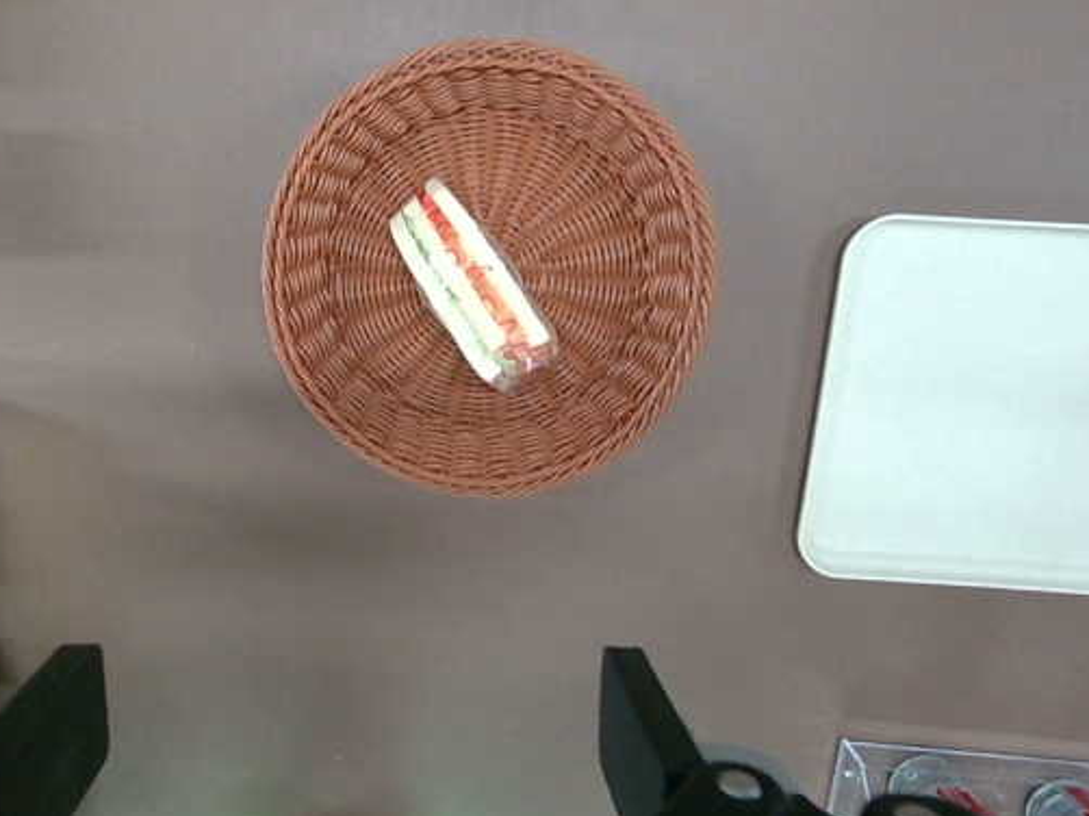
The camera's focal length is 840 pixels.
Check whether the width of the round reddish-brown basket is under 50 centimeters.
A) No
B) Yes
B
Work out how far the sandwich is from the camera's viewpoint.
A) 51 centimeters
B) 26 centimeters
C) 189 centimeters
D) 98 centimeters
A
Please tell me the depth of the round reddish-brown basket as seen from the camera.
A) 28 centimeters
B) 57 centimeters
B
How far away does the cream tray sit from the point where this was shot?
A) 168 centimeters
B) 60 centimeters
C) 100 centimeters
B
